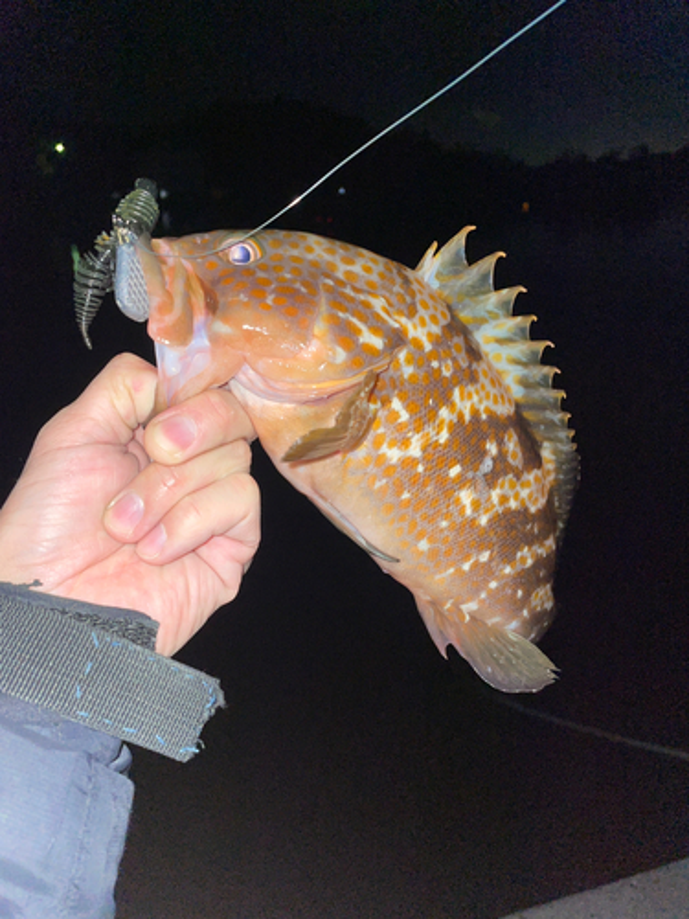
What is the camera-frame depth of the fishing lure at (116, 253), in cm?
26.3
